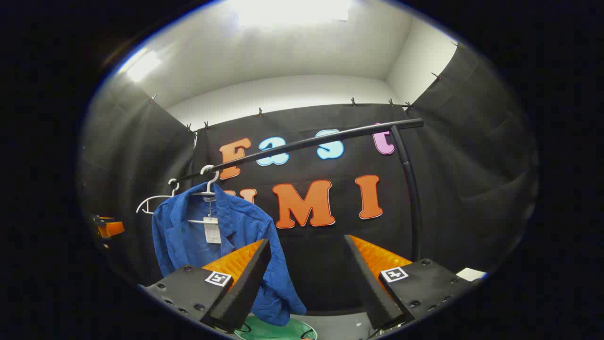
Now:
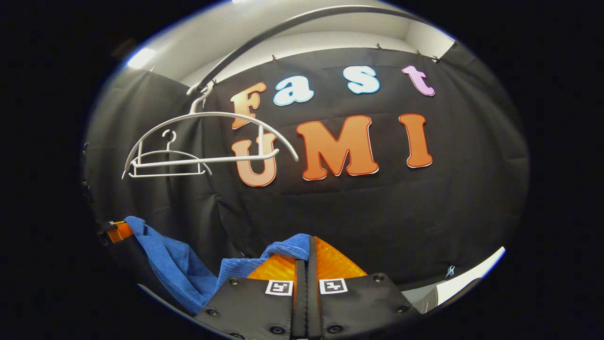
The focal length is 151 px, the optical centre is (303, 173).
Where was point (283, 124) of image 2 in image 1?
[263, 182]
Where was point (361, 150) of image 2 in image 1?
[322, 208]
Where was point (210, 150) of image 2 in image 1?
hidden
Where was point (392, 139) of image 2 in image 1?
[348, 197]
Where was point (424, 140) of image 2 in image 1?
[376, 197]
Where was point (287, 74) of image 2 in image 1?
[269, 133]
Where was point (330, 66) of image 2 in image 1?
[305, 129]
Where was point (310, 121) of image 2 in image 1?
[284, 183]
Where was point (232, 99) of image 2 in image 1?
[221, 149]
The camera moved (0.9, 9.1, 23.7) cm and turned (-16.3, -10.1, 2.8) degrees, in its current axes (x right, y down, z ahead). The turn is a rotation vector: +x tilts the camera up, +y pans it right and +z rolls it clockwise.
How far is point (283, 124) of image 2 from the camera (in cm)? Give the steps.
Match in image 1: (263, 182)
Lens distortion: too large to triangulate
Depth by eye ≈ 78.1 cm
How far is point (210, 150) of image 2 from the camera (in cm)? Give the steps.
Match in image 1: hidden, so can't triangulate
Depth by eye ≈ 92.0 cm
